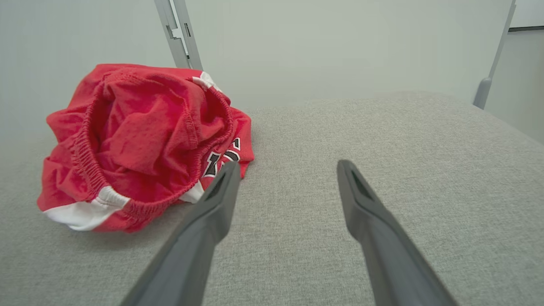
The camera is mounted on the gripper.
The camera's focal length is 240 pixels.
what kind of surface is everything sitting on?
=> grey fabric-like surface
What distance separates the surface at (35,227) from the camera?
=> 25.6 cm.
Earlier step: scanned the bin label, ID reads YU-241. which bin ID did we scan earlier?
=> YU-241
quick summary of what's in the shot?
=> A crumpled red garment with white patches and some dark lettering lies on a grey fabric-like surface, left of centre, with two dark gripper fingers reaching in from the bottom.
